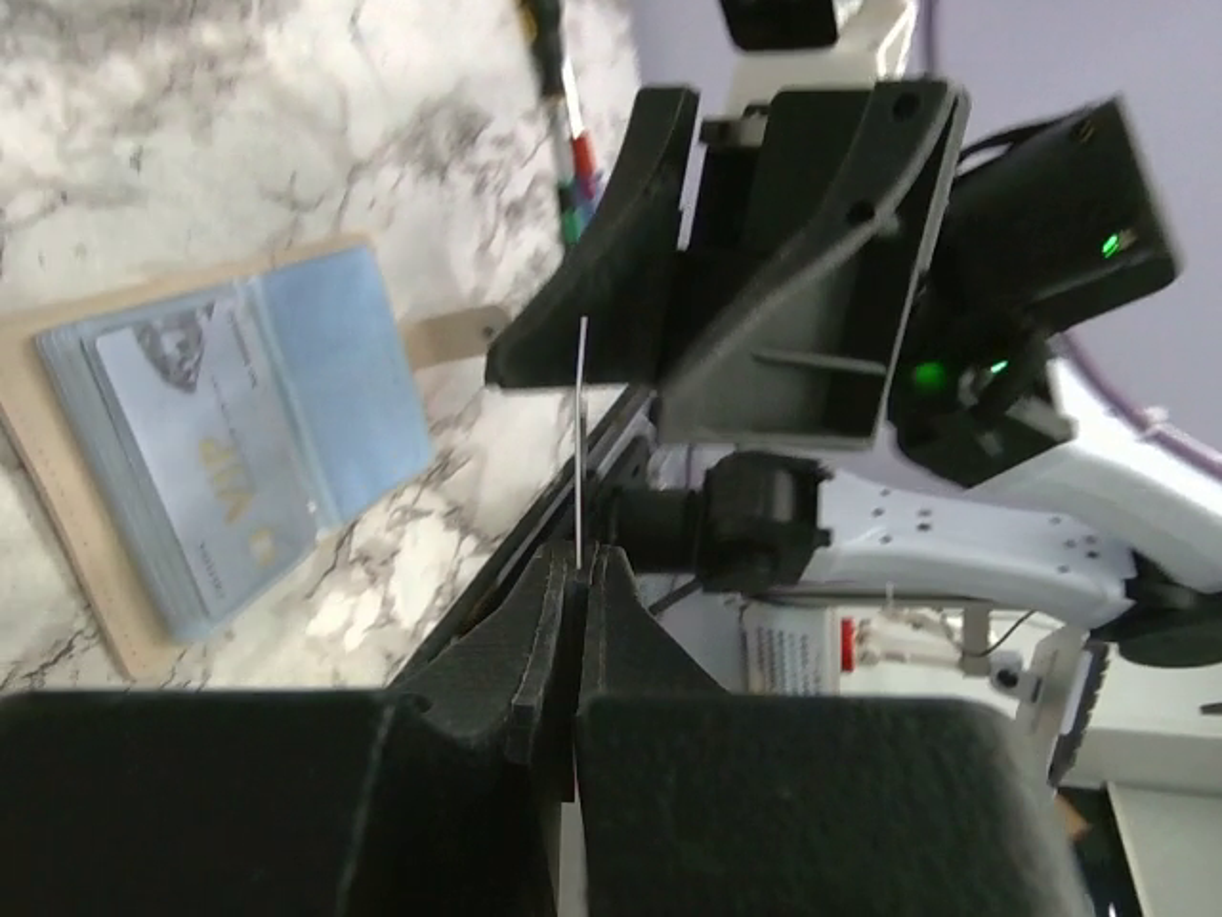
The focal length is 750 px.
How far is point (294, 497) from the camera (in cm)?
25.6
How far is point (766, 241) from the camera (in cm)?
23.3
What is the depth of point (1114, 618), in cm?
45.7
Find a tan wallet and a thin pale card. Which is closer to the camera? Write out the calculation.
Tan wallet: pixel (443, 339), depth ≈ 33.4 cm
Thin pale card: pixel (188, 373), depth ≈ 21.5 cm
Depths: 21.5 < 33.4
Closer: thin pale card
